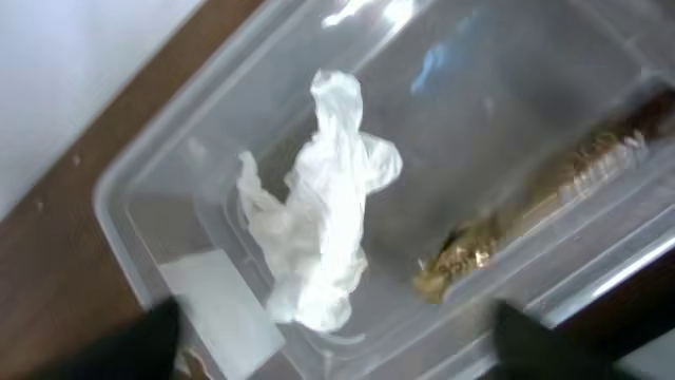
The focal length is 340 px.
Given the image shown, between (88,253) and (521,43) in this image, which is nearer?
(521,43)

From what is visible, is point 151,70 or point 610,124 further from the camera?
point 151,70

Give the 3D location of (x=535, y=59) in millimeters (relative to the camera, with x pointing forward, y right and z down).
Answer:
(226, 134, -86)

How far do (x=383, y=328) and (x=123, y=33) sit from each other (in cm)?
31.4

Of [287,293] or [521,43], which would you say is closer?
[287,293]

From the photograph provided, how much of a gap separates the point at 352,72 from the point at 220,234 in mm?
164

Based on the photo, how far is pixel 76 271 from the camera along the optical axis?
326 millimetres

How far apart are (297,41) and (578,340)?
0.254 metres

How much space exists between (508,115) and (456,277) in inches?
4.47

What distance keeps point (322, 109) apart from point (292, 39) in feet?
0.149

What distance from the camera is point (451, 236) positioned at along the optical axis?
21.4cm

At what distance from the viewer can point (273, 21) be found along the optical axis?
0.587 ft

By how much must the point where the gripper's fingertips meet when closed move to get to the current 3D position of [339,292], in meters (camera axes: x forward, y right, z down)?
(0.111, 0.003, 0.028)

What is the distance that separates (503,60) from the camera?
232 millimetres

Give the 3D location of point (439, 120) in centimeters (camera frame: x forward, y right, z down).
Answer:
(24.1, 7.4, -4.8)

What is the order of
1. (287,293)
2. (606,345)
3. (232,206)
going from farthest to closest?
(232,206) → (606,345) → (287,293)

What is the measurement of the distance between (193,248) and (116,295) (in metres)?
0.149

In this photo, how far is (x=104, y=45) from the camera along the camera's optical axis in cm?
28.2

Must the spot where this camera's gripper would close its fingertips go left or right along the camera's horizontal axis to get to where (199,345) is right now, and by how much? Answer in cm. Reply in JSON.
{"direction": "left", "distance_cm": 6.9}

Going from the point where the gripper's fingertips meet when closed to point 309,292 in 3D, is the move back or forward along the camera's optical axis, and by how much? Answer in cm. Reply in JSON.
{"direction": "forward", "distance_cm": 9.3}

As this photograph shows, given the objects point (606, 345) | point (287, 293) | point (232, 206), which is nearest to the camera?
point (287, 293)

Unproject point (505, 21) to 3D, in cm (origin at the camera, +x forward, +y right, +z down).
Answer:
(23.3, 11.7, -11.5)

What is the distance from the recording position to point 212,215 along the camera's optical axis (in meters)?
0.275

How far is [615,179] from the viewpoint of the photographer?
0.210 meters

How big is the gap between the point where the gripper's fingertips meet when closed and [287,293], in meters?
0.091

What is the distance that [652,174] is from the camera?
0.207 meters

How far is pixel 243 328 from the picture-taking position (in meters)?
0.208
